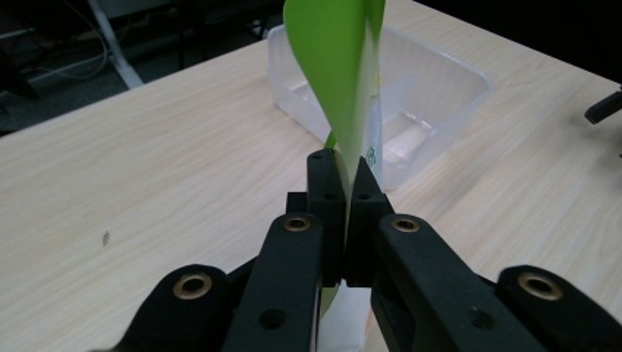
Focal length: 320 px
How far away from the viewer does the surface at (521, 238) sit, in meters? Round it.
Roughly 0.31 meters from the viewpoint.
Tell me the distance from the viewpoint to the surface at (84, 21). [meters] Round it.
Its depth is about 1.70 meters.
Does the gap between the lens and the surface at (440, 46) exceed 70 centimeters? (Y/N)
N
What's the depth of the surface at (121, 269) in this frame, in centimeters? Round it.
The depth is 28 centimeters.
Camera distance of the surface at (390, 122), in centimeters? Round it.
It's about 41 centimeters away.
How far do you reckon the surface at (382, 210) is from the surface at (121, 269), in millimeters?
I get 279 millimeters.
